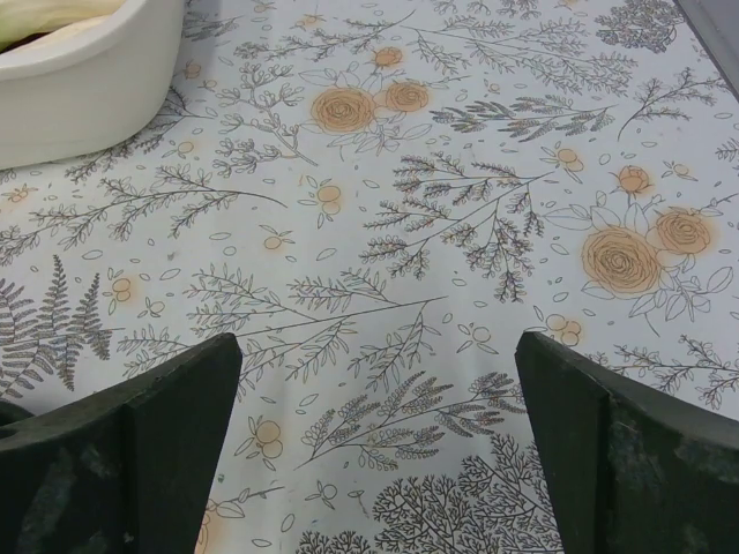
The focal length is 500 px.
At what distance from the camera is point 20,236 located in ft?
0.886

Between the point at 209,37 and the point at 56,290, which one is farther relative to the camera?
the point at 209,37

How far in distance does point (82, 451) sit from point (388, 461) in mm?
153

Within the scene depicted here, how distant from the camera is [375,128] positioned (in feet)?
0.984

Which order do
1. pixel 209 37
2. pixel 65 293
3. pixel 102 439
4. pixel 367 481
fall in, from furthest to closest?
pixel 209 37 > pixel 65 293 > pixel 367 481 > pixel 102 439

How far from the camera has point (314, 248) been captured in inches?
10.26

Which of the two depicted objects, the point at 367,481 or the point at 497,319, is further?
the point at 497,319

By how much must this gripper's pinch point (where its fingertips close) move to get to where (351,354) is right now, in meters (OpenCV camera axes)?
(-0.011, 0.016, 0.082)

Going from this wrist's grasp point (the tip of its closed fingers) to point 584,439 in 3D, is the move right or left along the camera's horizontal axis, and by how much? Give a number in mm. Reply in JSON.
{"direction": "right", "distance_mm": 42}

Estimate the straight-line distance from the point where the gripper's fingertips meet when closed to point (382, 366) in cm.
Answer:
8.2

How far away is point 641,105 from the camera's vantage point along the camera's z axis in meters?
0.303

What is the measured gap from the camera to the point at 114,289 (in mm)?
253

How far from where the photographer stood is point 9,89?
22.9 cm

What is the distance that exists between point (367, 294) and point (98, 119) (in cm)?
17.1

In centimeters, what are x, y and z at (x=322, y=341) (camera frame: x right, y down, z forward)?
(-2.2, 3.0, 23.5)

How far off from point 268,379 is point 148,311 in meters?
0.072

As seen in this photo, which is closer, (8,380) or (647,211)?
(8,380)

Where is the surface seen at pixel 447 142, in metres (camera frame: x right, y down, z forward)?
(0.046, -0.079, 0.293)

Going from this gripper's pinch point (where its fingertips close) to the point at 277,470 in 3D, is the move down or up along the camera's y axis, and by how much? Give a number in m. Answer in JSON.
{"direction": "down", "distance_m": 0.061}

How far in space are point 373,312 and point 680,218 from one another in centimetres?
17.3

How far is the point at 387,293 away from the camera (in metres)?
0.246

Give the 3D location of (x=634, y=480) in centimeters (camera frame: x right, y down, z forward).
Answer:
(4.4, 3.4, 8.0)

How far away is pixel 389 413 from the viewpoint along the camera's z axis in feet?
0.715

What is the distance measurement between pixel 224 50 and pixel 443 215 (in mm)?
196

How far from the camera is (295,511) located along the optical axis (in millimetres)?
200

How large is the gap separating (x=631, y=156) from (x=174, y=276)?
0.261 m

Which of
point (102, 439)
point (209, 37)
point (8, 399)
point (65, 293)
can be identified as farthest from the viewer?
point (209, 37)
